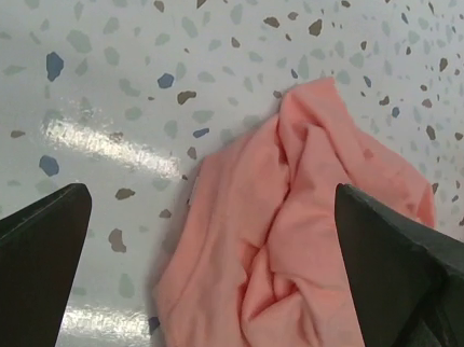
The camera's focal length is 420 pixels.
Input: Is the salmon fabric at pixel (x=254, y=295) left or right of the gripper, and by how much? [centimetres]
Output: right: 2.5cm
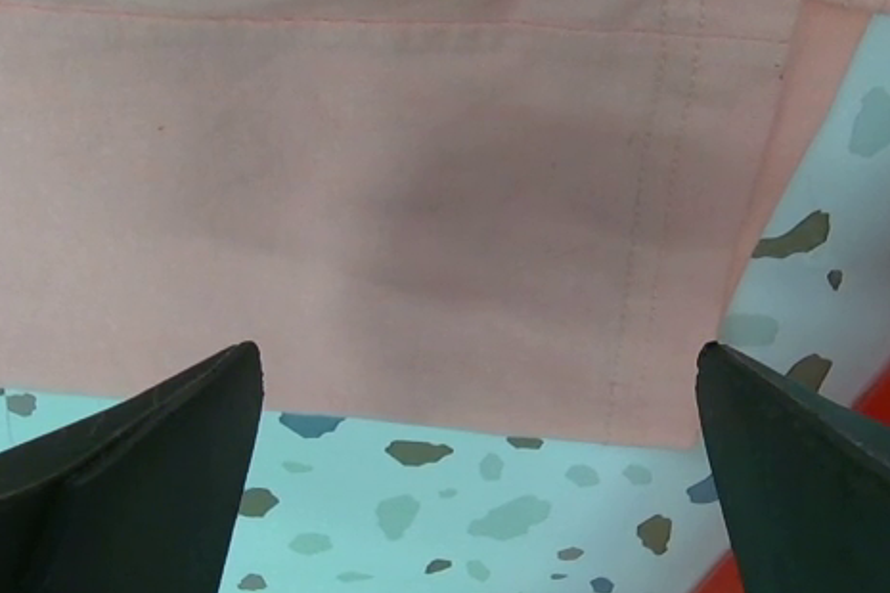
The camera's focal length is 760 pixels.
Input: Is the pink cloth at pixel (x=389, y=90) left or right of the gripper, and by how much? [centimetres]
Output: left: 1.9cm
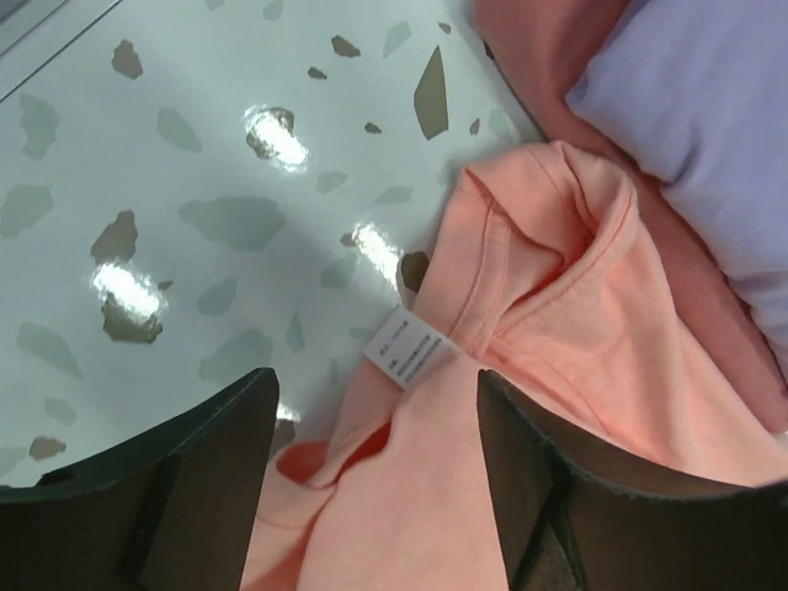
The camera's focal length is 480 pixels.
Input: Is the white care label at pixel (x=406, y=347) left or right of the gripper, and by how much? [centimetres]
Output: right: 1.0cm
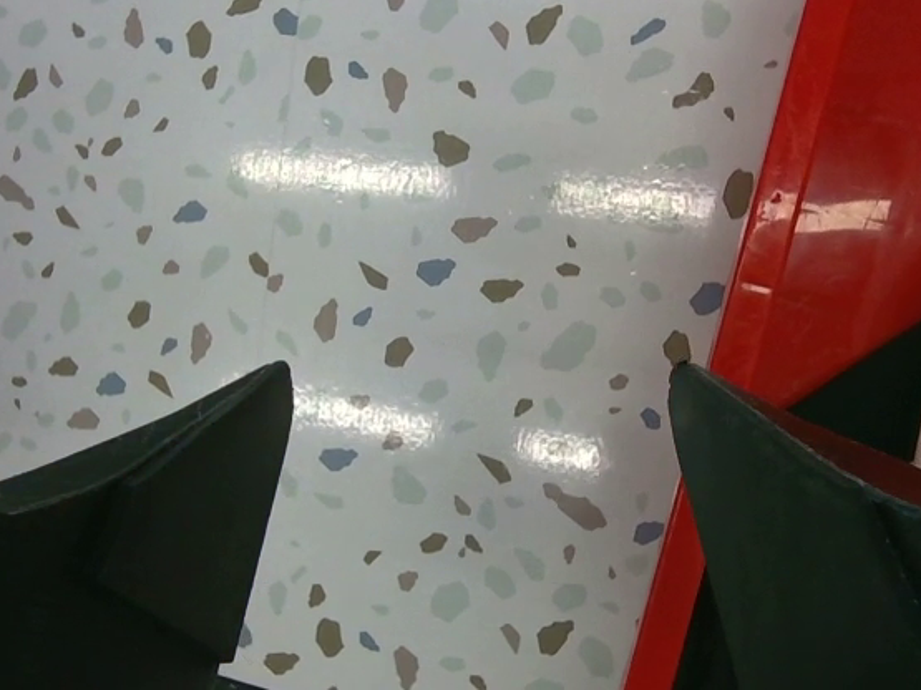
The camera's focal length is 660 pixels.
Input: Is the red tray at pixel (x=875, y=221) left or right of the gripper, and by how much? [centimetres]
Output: right: 15.6cm
